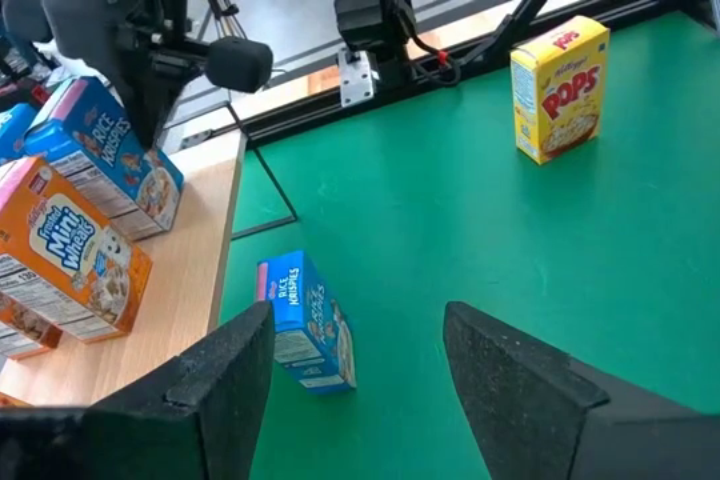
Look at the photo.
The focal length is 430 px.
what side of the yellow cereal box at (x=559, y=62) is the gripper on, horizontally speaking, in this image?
left

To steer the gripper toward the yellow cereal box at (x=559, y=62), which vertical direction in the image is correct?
up

